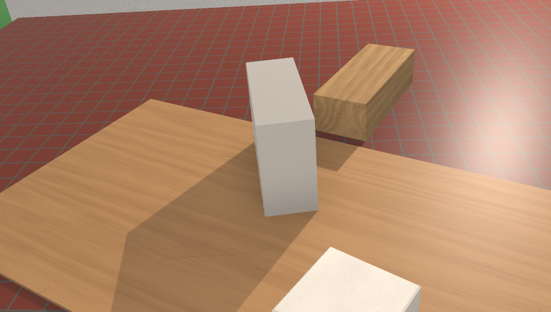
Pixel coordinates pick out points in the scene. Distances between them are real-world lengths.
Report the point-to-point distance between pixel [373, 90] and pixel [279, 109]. roughly 141 mm
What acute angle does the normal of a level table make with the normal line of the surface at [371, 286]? roughly 0 deg
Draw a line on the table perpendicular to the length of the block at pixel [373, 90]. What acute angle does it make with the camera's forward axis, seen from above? roughly 60 deg
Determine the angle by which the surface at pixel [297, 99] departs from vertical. roughly 90 deg
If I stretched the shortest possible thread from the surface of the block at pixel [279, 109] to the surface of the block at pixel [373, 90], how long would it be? roughly 22 mm
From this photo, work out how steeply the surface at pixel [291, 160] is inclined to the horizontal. roughly 90 deg
